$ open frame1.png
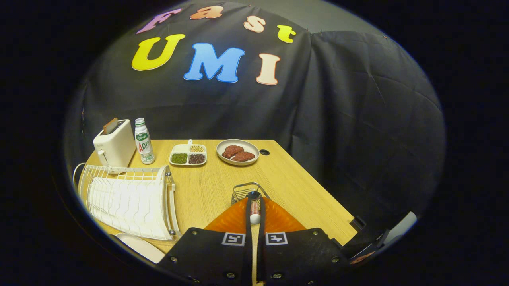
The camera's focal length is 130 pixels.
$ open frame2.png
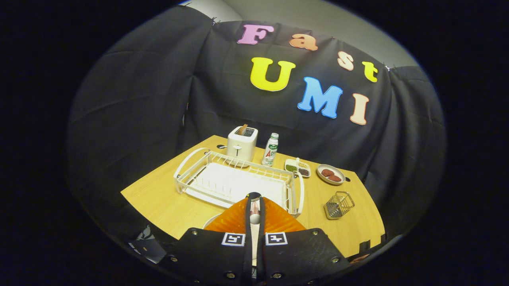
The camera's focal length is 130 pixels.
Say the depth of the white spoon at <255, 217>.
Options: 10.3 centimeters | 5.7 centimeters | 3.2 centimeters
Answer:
10.3 centimeters
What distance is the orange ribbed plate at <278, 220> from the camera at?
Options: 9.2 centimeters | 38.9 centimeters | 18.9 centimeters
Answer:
9.2 centimeters
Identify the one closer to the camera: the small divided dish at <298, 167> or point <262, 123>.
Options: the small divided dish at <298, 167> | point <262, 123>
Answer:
the small divided dish at <298, 167>
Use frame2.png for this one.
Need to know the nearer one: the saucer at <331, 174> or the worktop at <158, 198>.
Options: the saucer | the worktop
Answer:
the worktop
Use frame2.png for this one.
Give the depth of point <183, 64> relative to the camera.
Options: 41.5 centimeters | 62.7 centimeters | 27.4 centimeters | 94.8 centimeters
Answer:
62.7 centimeters
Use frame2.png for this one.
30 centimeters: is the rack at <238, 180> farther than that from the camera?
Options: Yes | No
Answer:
Yes
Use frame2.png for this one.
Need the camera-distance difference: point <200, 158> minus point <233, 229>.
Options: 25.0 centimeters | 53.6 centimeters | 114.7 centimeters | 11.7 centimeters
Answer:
53.6 centimeters
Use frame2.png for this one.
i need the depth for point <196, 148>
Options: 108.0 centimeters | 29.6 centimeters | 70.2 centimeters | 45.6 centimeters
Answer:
70.2 centimeters
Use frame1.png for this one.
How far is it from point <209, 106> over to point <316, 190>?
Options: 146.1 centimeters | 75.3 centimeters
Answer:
75.3 centimeters
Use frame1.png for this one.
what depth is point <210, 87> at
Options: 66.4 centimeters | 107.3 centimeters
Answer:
66.4 centimeters
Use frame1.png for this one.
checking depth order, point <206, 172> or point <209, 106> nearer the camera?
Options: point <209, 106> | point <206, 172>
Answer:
point <206, 172>
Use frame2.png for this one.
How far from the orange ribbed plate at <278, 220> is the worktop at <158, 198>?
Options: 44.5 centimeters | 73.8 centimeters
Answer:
44.5 centimeters
